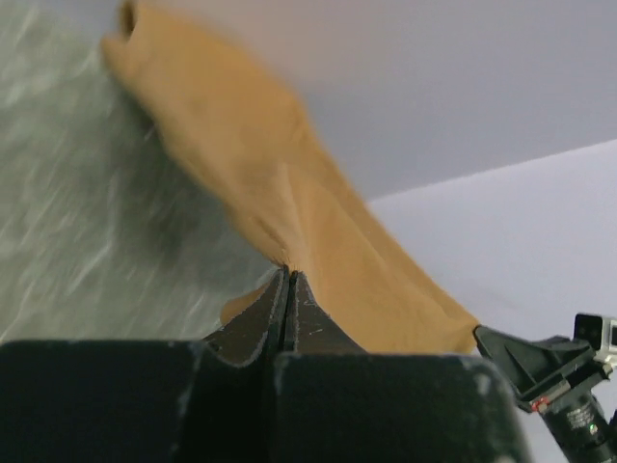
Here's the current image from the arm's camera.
the surface at (476, 174) camera depth (mm): 865
the surface at (495, 219) observed depth (mm): 821
camera distance the surface at (351, 166) minus the surface at (266, 58) (mm): 312
the surface at (226, 406) depth estimate (mm): 50
the surface at (330, 417) ↔ the surface at (351, 166) distance (mm): 821
camera-nearest of the surface at (205, 321) and the surface at (330, 417): surface at (330, 417)
the surface at (476, 174)–the surface at (266, 58) distance (mm): 576
